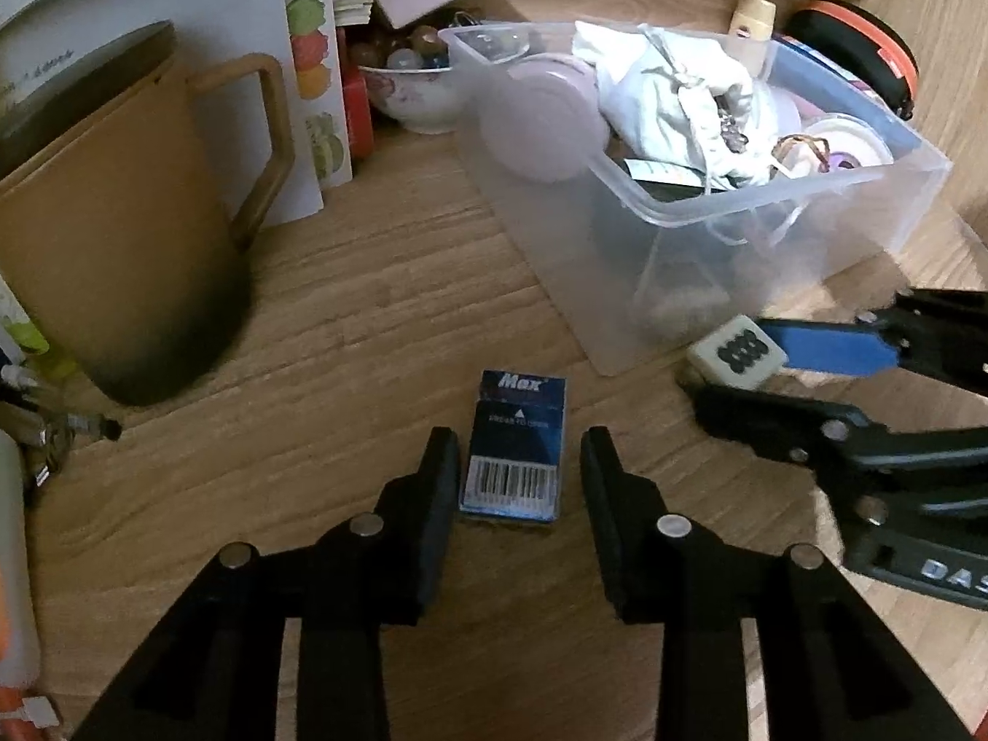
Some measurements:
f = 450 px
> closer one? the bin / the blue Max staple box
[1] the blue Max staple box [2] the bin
2
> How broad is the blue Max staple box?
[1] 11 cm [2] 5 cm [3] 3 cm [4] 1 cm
3
